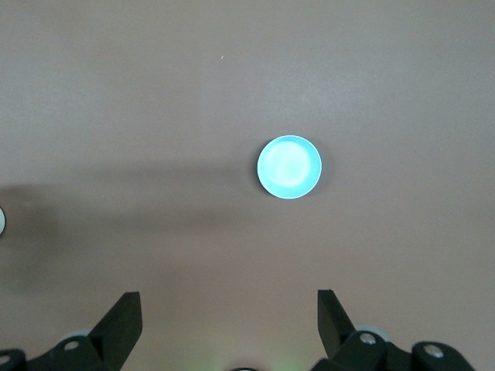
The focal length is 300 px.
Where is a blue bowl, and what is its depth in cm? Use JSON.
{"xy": [289, 167], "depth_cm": 59.7}
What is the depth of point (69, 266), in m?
0.66
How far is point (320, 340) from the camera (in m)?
0.68
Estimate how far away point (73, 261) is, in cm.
65.9
